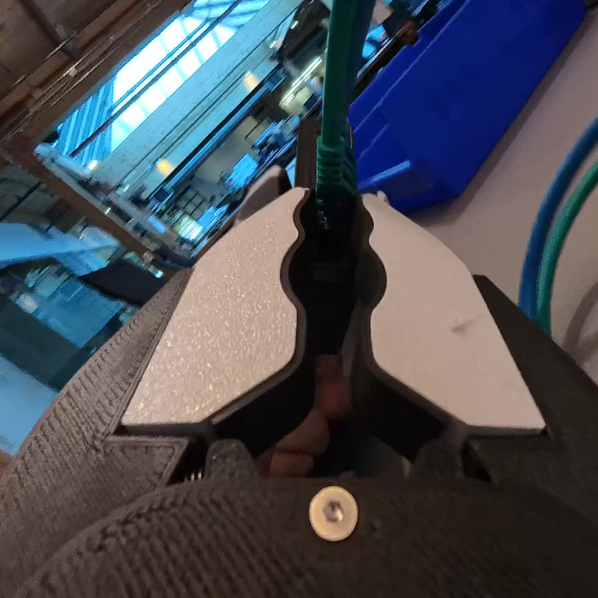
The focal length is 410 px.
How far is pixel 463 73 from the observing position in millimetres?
300

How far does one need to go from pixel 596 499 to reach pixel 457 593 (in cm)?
2.5

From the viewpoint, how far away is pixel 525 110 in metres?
0.32

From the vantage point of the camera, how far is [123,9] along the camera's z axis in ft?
15.11

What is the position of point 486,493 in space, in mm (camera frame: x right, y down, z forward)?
(24, 24, 55)

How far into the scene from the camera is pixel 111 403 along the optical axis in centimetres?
7.3

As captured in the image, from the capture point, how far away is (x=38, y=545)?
6.0cm

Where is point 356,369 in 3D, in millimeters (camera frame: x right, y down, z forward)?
(12, 13, 86)

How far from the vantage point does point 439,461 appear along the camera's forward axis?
0.204 feet

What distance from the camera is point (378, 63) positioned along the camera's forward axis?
3064 mm

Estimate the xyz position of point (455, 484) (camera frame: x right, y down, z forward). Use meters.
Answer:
(0.021, 0.023, 0.056)

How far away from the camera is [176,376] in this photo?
0.251 feet

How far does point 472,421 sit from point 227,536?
3.8 cm

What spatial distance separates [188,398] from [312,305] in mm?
82

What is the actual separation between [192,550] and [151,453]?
17 millimetres

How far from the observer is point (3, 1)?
351.6 cm
